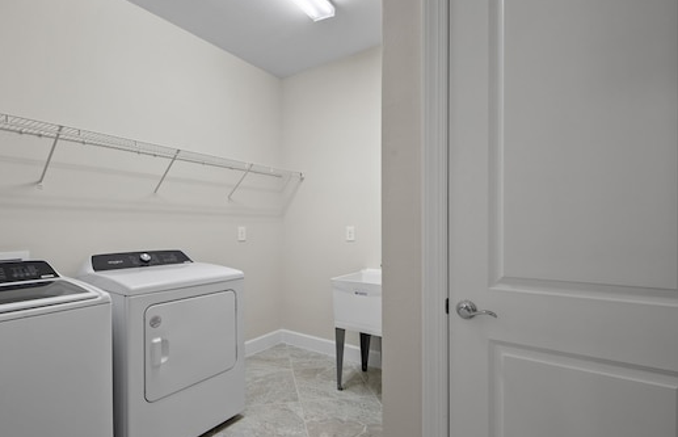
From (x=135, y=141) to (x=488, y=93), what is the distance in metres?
1.90

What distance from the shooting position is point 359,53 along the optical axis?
2989 millimetres

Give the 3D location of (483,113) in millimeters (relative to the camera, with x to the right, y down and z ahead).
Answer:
(471, -346, 1240)

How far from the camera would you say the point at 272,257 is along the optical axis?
3264 millimetres

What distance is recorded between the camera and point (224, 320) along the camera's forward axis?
191 centimetres

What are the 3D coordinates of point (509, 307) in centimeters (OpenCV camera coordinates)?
(55, 30, 120)

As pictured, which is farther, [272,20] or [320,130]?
[320,130]

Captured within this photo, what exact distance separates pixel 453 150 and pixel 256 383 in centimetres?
211

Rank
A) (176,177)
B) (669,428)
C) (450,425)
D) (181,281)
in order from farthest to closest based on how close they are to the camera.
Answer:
(176,177), (181,281), (450,425), (669,428)

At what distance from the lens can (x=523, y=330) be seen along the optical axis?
118cm

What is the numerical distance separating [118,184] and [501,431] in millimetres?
2333

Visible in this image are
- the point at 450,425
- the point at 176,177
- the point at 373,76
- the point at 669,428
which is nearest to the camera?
the point at 669,428

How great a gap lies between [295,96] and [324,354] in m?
2.38

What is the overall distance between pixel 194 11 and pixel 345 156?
1.51 metres

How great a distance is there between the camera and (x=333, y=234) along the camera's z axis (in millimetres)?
3071

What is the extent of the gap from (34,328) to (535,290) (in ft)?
5.65

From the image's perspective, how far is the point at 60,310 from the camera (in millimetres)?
1228

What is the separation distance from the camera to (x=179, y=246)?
8.08ft

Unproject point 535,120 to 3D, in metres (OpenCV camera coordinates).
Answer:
(0.61, -0.30, 1.18)

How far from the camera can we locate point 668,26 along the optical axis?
105 centimetres

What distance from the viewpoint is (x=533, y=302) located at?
46.1 inches

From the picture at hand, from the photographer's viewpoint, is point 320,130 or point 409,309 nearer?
point 409,309

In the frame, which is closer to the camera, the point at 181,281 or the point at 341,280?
the point at 181,281
